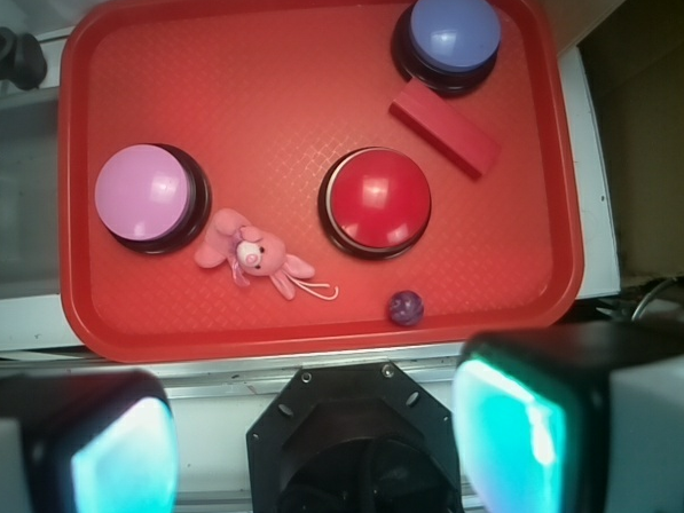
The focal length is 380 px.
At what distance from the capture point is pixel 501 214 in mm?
316

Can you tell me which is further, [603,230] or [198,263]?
[603,230]

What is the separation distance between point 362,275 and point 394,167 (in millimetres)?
88

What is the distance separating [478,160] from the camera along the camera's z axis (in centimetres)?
29.9

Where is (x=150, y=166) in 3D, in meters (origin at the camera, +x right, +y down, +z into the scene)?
(-0.137, -0.065, 0.261)

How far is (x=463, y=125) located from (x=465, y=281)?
12.3 cm

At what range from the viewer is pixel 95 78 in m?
0.29

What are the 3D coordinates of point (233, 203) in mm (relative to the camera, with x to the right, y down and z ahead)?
(-87, -43, 299)

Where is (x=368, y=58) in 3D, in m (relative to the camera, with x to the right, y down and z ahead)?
(0.022, -0.164, 0.311)

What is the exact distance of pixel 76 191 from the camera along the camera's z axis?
0.918ft

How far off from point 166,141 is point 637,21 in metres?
0.39

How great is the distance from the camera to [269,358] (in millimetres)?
292

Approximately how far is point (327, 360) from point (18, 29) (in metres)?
0.40

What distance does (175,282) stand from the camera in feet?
0.95

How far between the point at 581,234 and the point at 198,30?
0.36 meters

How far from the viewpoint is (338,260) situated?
0.30 meters

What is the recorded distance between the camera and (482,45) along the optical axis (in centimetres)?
28.1

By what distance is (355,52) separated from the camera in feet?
1.02

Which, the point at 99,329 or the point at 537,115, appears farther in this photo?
the point at 537,115

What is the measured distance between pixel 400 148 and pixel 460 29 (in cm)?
9.8

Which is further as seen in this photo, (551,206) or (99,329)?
(551,206)
